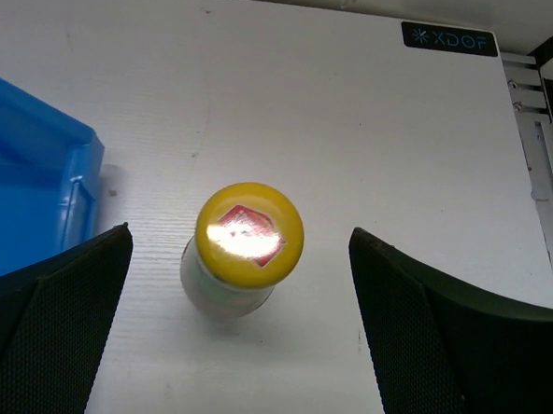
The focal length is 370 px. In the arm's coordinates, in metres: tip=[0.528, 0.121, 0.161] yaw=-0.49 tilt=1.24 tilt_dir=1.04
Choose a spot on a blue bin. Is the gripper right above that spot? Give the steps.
Blue bin: at (28, 161)
Spot straight below the gripper: (238, 236)
Gap right in the picture ~ -0.153 m
Gap up in the picture ~ 0.084 m
Picture right, in the arm's axes = (cos(yaw), sin(yaw)) = (cos(-0.49), sin(-0.49)) = (0.882, -0.471)
Picture up, in the arm's axes = (-sin(yaw), cos(yaw)) = (0.471, 0.882)
Move = gap right * picture right + gap up * picture up = -0.153 * (0.882, -0.471) + 0.084 * (0.471, 0.882) = (-0.095, 0.146) m
Target = tip + move = (0.528, 0.121) + (-0.095, 0.146) = (0.433, 0.267) m
Distance to move = sqrt((-0.095)**2 + 0.146**2) = 0.174 m
Lined up (within 0.02 m)? 0.174 >= 0.02, so no
